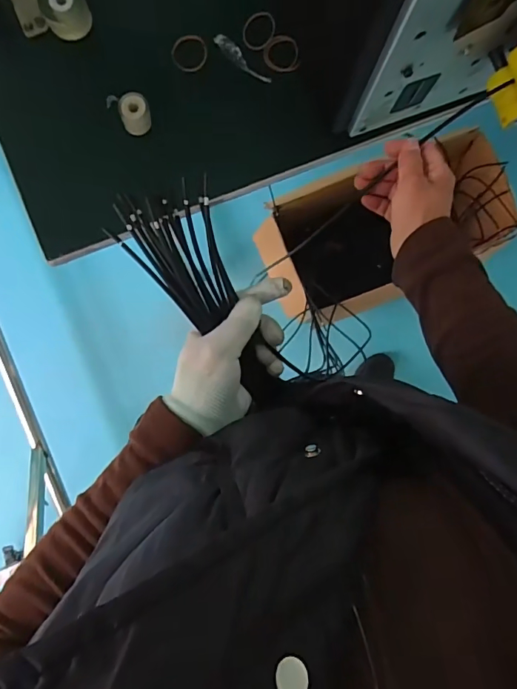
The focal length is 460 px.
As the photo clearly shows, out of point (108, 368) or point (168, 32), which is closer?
point (168, 32)

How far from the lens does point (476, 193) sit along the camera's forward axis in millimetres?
1088

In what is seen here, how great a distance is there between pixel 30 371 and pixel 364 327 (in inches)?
32.57

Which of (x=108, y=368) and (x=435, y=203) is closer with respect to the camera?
(x=435, y=203)

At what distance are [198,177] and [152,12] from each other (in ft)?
0.68

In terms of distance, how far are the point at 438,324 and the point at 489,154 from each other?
818 millimetres

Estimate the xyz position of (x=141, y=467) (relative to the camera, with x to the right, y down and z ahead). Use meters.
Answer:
(-0.085, 0.089, 0.329)

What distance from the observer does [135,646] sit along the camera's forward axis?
0.11m

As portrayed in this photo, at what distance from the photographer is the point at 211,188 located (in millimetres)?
686

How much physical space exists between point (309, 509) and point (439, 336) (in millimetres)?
295

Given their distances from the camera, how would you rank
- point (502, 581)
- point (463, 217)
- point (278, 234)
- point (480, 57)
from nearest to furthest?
point (502, 581)
point (480, 57)
point (278, 234)
point (463, 217)

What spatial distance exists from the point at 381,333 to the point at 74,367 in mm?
818

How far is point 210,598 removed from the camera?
0.12m

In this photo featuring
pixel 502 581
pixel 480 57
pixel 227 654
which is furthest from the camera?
pixel 480 57

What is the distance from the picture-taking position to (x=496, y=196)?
3.390ft

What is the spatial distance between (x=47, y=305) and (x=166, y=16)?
0.83 m

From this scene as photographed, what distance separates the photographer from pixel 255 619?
0.431 ft

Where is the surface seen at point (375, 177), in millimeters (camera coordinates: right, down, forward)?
(118, -169, 460)

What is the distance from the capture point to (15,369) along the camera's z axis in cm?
110.5

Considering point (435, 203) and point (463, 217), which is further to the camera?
point (463, 217)

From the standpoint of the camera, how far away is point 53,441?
1.12 m

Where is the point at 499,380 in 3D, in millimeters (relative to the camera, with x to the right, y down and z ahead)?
(192, 29, 363)

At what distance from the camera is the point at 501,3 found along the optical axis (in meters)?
0.36
